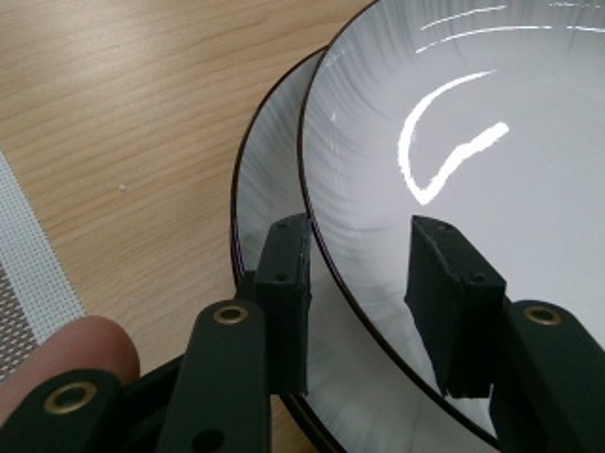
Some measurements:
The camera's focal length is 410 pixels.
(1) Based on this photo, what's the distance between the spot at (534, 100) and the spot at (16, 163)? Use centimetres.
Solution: 21.7
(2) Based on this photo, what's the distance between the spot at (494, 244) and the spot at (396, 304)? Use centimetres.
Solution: 5.4
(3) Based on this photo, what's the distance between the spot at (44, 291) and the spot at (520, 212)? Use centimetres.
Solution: 17.3
